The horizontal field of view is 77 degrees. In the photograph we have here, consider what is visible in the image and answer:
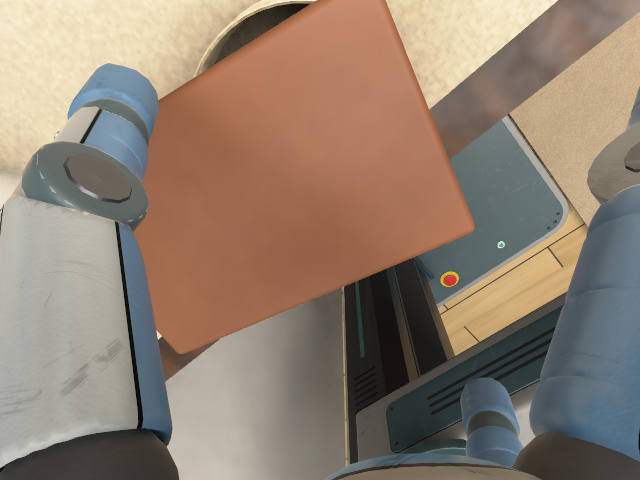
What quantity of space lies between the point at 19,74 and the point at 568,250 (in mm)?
1432

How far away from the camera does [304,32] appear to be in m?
0.15

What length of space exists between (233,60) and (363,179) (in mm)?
72

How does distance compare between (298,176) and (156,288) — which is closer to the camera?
(298,176)

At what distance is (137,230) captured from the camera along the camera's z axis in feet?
0.64

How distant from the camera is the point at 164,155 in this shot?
0.18 m

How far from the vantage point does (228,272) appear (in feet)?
0.67

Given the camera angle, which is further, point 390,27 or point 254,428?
point 254,428

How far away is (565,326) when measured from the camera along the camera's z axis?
0.06 meters

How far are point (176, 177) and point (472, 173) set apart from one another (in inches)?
33.51

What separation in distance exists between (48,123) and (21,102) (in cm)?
1.8

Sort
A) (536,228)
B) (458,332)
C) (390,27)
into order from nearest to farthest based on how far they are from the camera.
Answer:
(390,27) → (536,228) → (458,332)

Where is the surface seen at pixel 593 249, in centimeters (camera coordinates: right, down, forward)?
(4.2, 0.1, 6.1)

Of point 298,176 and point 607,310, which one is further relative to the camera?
point 298,176

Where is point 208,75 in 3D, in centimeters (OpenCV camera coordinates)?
(-4.5, -6.6, 16.1)

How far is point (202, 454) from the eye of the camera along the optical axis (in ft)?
1.66

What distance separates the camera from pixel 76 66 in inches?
9.33

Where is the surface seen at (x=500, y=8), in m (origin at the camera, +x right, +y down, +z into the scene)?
(0.098, -0.125, 0.216)

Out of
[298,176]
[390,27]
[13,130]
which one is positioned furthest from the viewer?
[13,130]

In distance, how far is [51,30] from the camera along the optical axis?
228 mm

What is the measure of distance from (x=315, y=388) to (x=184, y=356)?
46.8 centimetres

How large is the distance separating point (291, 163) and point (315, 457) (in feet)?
2.04

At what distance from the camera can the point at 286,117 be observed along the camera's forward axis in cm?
16.7
